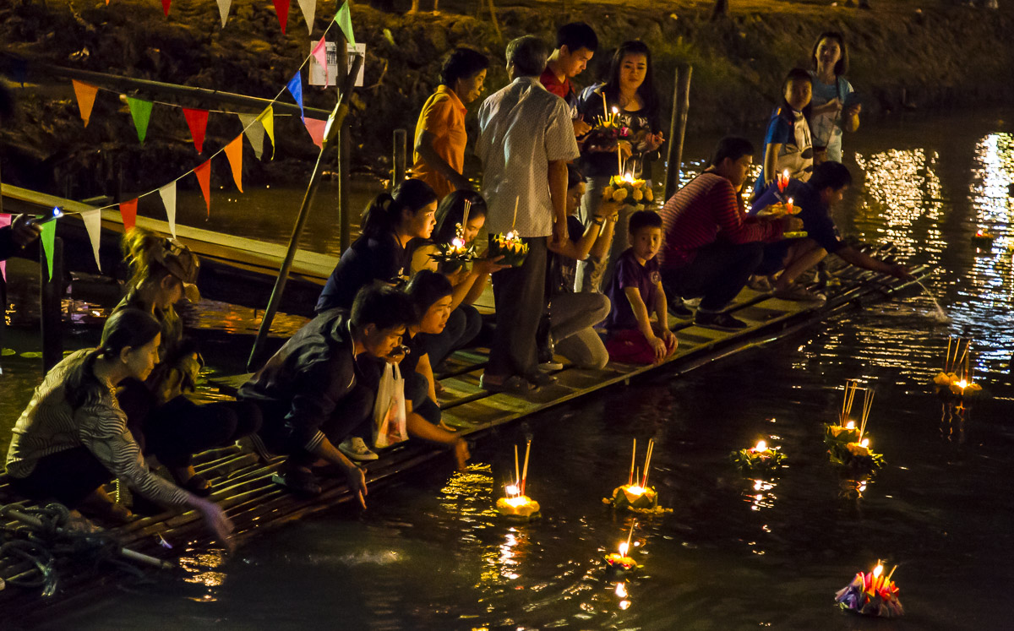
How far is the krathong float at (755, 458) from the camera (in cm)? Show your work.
Opposite edges: (736, 466), (780, 447)
Actual size ≈ 23.8 cm
Size in pixels = √((780 - 736)² + (466 - 447)²) = 48 px
Focal length ≈ 2500 px
Depth = focal length · actual size / size in pixels = 2500 · 23.8 / 48 = 1239.6 cm
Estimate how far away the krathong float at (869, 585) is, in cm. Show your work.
Opposite edges: (835, 593), (898, 593)
Actual size ≈ 23.2 cm
Size in pixels = 898 - 835 = 63 px
Depth = focal length · actual size / size in pixels = 2500 · 23.2 / 63 = 920.6 cm
